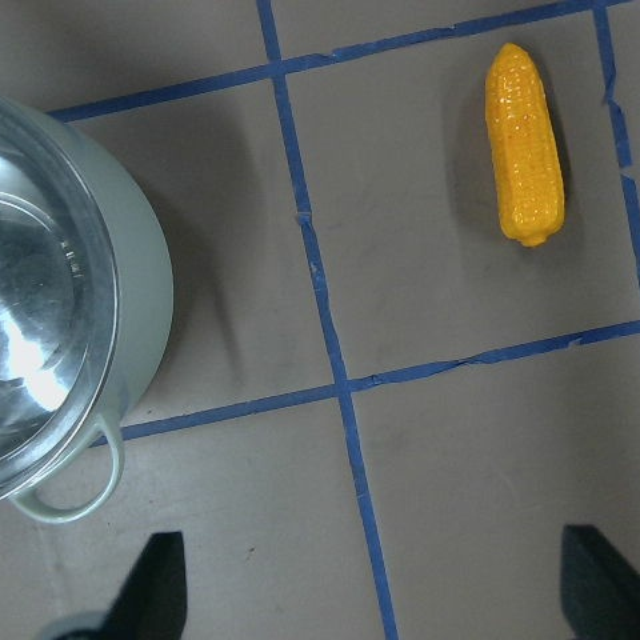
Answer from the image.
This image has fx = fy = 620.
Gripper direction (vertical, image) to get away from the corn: down.
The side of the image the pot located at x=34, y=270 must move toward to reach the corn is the right.
